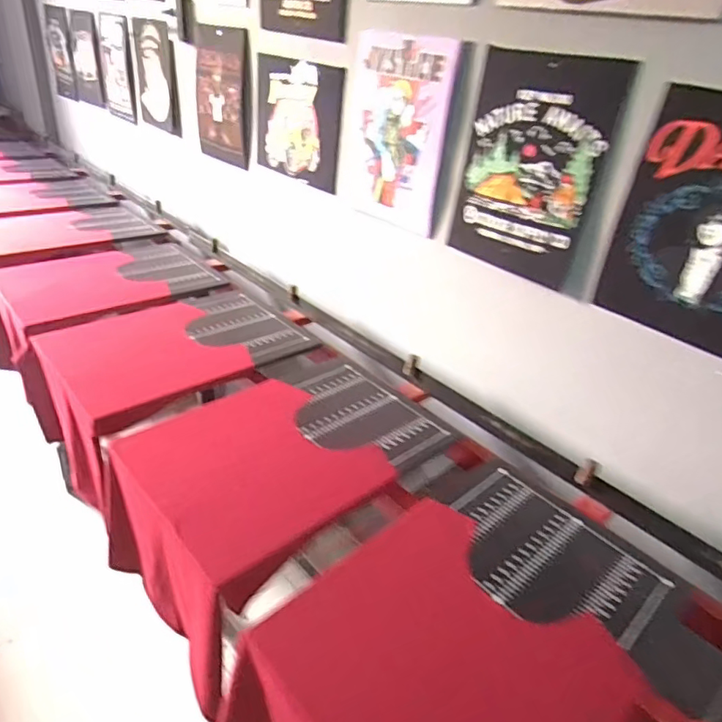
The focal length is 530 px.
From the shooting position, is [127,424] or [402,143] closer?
[127,424]

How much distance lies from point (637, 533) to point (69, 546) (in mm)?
1906

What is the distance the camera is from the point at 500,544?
916mm

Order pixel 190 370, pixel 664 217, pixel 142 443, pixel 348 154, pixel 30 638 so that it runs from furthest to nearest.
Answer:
pixel 30 638, pixel 348 154, pixel 190 370, pixel 142 443, pixel 664 217

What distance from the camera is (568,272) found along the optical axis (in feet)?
3.623

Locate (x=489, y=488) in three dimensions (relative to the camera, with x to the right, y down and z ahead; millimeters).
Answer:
(251, 248, 1032)

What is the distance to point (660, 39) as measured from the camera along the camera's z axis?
0.857m

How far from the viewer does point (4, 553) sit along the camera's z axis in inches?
75.72

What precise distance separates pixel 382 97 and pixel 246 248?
3.236ft

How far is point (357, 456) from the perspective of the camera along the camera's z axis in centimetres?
107.8

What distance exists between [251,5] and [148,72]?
958mm

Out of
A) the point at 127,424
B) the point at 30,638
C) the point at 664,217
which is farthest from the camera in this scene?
the point at 30,638

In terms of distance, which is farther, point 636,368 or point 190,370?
point 190,370

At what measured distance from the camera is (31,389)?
1477 millimetres

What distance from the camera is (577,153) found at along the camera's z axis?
1.011 metres

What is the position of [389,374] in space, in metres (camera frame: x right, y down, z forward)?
(0.077, 0.037, 1.434)

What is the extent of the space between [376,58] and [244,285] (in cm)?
91.9

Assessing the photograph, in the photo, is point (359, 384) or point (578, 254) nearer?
point (578, 254)

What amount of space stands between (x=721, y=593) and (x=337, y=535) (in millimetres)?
1411

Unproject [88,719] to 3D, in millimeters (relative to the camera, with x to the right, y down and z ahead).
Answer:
(-736, 970, 1427)

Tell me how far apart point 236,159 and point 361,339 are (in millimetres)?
961

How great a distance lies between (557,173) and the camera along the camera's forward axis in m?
1.032

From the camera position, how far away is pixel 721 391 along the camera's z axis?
38.59 inches
